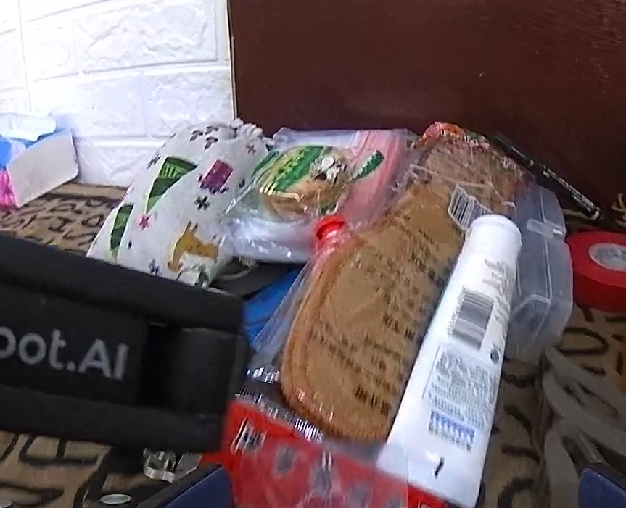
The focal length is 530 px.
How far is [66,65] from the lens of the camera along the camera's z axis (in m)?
0.55

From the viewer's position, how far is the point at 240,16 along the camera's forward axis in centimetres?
42.4

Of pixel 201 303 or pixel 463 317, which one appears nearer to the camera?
pixel 201 303

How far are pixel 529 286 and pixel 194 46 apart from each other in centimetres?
37.1

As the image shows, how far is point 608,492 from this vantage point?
9.3 cm

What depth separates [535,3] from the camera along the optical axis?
1.039 ft

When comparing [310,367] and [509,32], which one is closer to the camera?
[310,367]

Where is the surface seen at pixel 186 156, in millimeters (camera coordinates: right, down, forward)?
(-80, -62, 333)

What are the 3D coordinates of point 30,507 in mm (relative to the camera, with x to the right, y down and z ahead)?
(-136, 108, 206)

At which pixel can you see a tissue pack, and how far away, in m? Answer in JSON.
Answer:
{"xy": [17, 165], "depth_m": 0.525}

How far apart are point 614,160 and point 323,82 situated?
227 millimetres

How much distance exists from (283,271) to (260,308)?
4.3 cm

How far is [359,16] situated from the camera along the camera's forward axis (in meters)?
0.38

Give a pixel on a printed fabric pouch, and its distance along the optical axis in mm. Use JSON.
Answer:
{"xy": [175, 208], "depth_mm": 308}

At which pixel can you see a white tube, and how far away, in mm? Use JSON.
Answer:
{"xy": [456, 354], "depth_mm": 214}

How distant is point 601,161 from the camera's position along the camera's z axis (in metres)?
0.34

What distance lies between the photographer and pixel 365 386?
20.4cm

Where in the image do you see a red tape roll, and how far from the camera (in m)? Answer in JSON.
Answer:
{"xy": [615, 267], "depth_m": 0.293}

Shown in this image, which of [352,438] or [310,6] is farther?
[310,6]

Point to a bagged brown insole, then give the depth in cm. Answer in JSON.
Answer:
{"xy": [372, 302], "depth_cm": 22.9}

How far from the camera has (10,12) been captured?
55.0cm

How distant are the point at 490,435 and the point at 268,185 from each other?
6.81 inches
